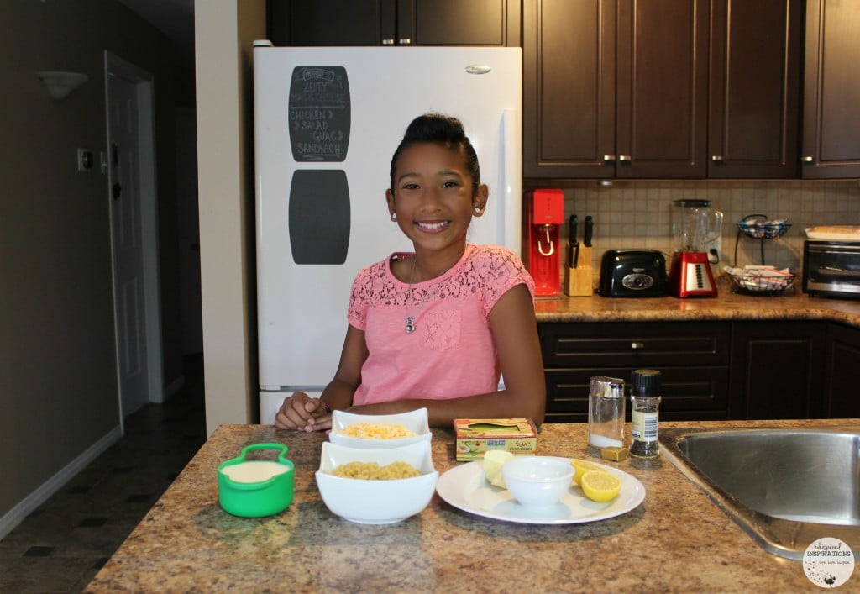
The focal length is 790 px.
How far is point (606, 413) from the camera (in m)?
1.308
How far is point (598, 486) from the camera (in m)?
1.070
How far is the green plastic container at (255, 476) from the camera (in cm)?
103.0
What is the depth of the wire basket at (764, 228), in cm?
349.8
